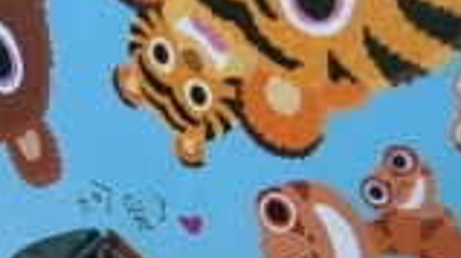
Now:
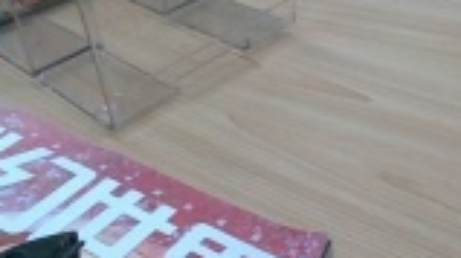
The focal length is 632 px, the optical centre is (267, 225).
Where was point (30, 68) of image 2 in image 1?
out of view
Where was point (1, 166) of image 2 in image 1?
out of view
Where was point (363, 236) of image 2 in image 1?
out of view
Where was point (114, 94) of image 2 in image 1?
out of view
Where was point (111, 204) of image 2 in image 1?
out of view
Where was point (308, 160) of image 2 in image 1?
out of view
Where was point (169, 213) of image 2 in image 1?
out of view
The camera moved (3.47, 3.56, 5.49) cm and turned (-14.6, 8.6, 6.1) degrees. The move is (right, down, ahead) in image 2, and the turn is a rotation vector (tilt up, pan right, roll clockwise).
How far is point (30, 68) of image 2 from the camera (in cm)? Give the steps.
Same point in image 1: out of view, so can't triangulate
Estimated depth ≈ 37.3 cm
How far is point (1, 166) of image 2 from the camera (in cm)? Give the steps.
Same point in image 1: out of view, so can't triangulate
Estimated depth ≈ 24.1 cm
